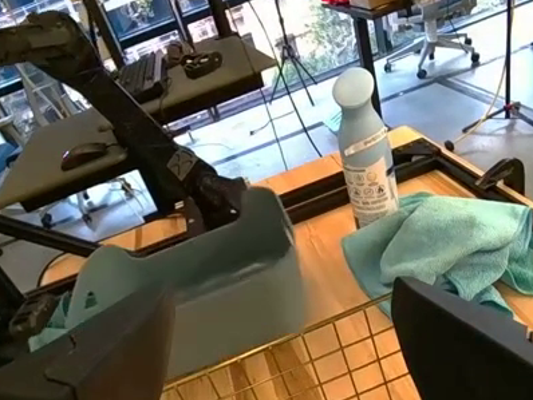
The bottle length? close to 0.182 metres
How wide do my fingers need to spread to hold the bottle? Somewhere near 0.058 metres.
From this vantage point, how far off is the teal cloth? I'd say 0.462 metres.
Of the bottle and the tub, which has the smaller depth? I'd say the bottle.
